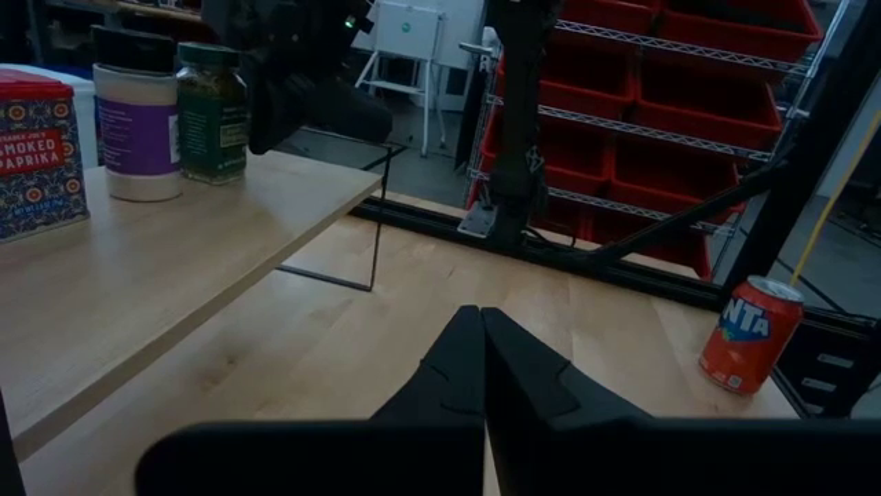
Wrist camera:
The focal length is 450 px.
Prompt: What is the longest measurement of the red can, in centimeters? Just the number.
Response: 13.3

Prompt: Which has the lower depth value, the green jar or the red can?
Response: green jar

